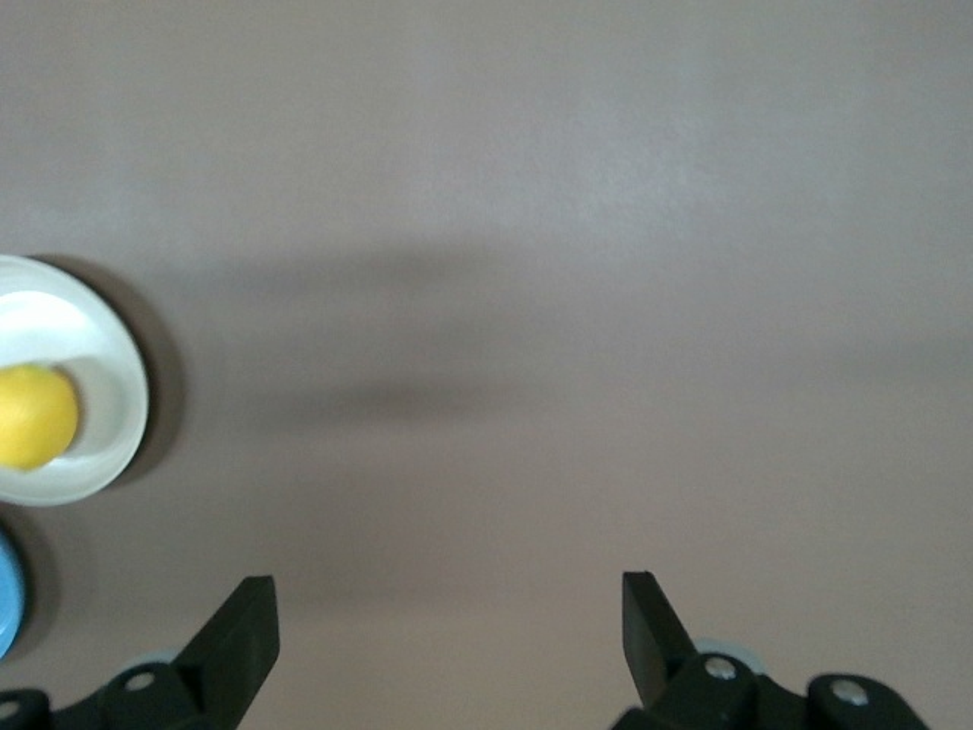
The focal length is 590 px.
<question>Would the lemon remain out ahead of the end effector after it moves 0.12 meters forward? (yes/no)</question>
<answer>yes</answer>
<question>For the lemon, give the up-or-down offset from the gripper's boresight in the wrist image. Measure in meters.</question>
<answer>up: 0.006 meters</answer>
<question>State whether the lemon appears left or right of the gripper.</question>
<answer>left</answer>
